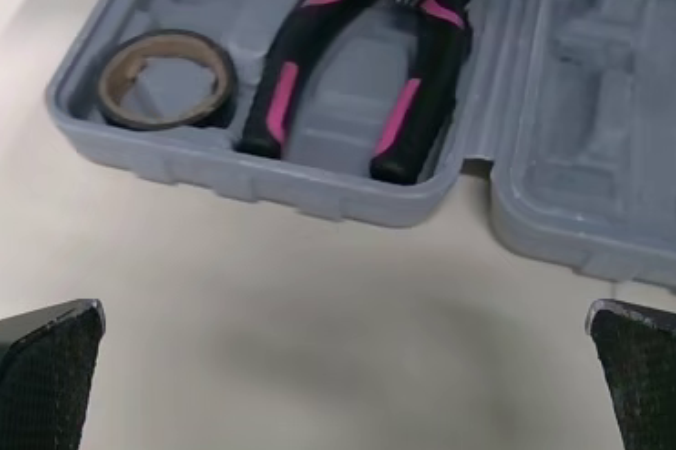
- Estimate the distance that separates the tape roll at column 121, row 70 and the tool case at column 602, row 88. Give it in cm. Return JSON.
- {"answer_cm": 14.3}
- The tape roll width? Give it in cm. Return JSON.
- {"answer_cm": 4.1}
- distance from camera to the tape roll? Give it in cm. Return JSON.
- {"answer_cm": 21.7}
